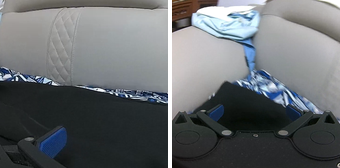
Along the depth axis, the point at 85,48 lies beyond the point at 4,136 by 244 mm.
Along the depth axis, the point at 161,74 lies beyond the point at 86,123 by 162 mm.
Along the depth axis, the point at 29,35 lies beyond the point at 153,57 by 114 mm.
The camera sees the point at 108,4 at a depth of 473 mm.
